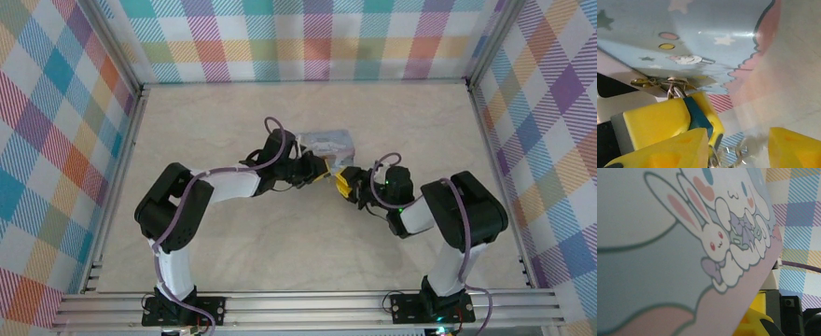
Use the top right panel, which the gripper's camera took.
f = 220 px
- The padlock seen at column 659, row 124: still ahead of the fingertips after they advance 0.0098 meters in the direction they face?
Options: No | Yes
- Yes
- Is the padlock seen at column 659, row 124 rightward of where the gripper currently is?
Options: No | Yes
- No
